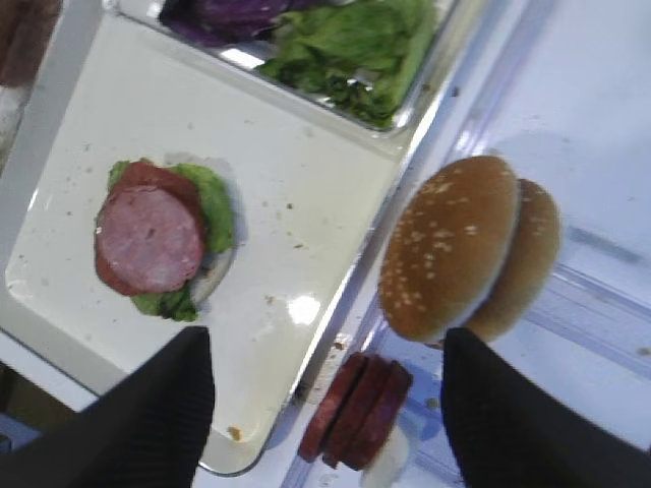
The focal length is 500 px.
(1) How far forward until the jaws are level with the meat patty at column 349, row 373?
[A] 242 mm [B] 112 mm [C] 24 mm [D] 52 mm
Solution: [B] 112 mm
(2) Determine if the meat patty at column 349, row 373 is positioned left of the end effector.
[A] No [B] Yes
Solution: [A] No
